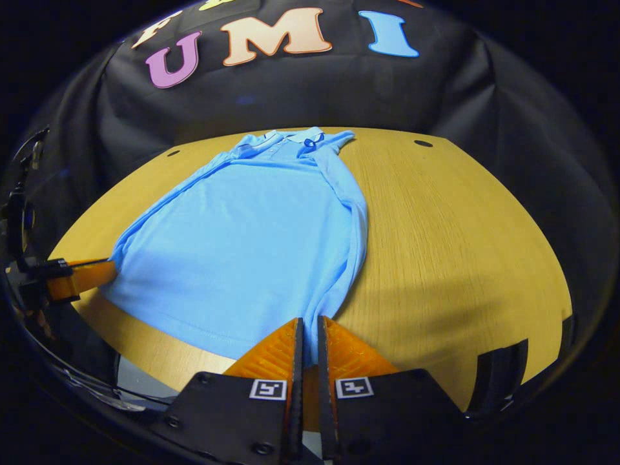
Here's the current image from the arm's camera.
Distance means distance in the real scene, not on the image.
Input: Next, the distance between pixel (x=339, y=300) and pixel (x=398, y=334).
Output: 6 cm
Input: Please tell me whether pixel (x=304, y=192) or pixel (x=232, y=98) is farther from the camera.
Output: pixel (x=232, y=98)
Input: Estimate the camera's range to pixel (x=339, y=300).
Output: 15 cm
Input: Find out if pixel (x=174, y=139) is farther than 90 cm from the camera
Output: nope
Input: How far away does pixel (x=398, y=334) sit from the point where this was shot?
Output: 13 cm
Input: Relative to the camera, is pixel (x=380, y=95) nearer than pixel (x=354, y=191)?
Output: nope
